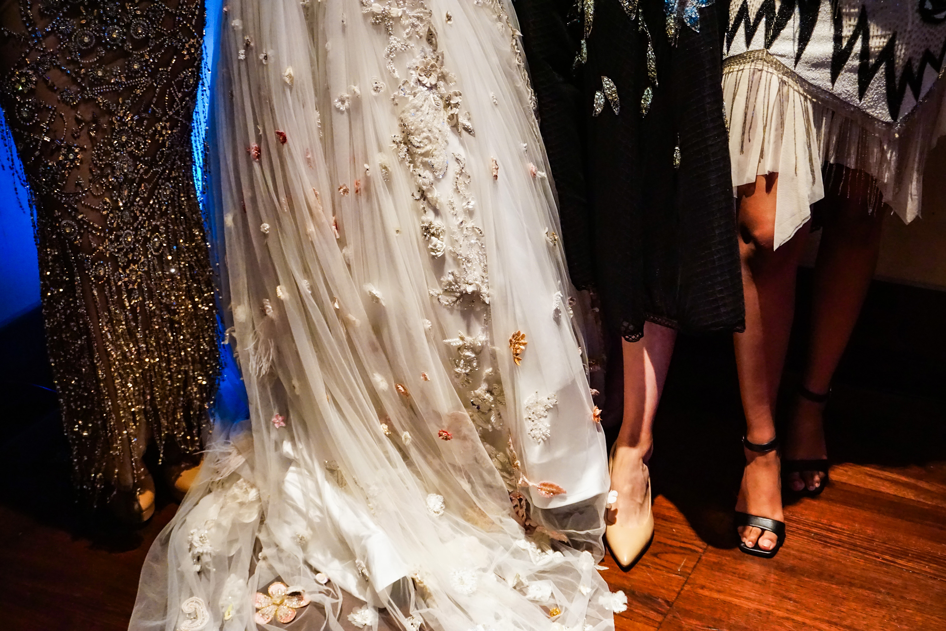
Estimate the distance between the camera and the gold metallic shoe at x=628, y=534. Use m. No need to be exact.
~1.4 metres

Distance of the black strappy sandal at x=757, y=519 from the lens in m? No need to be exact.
~1.4 metres

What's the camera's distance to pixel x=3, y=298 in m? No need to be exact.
~1.7 metres

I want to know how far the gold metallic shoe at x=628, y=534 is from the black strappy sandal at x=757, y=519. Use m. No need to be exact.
~0.2 metres

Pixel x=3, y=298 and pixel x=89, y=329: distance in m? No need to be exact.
~0.4 metres

